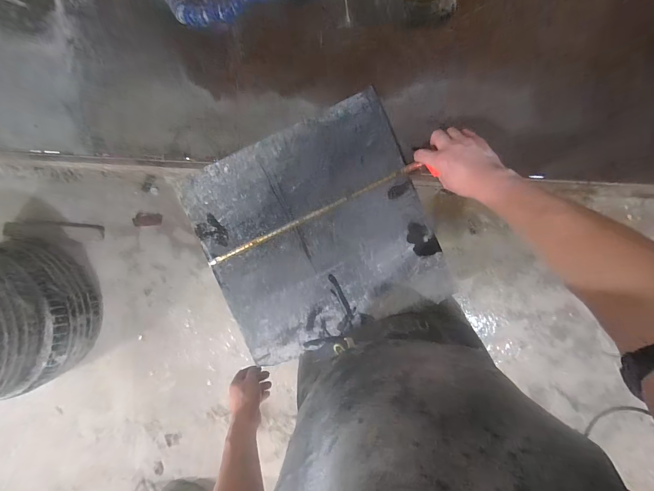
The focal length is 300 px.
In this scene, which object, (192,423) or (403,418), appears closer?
(403,418)

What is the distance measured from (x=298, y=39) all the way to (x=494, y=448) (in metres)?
0.60

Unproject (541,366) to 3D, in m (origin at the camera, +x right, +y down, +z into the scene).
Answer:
(0.924, 0.524, 1.292)

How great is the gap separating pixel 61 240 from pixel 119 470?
1186 mm

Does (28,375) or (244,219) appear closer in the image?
(244,219)

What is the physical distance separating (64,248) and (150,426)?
0.92 metres

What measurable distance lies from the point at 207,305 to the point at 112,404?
0.75 meters

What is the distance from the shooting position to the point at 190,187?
22.56 inches

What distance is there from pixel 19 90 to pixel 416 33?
758 mm

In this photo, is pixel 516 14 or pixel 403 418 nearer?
pixel 403 418

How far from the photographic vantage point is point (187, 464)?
1470 mm

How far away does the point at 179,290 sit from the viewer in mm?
1379

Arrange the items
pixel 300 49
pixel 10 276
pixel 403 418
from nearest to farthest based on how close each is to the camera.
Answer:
pixel 403 418 < pixel 300 49 < pixel 10 276

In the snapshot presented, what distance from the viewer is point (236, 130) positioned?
571 millimetres

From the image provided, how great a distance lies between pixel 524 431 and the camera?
0.674 feet

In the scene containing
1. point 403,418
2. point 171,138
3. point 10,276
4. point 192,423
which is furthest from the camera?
point 192,423

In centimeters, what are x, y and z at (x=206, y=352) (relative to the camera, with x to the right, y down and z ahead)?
(-57.1, 50.7, 141.3)

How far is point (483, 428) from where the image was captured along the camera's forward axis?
0.694 feet

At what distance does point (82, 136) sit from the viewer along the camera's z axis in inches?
23.00

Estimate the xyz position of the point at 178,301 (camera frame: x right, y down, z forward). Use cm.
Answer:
(-68.7, 25.9, 138.6)

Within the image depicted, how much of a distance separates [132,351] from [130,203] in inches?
28.67

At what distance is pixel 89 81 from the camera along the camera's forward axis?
0.58m

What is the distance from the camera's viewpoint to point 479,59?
21.88 inches
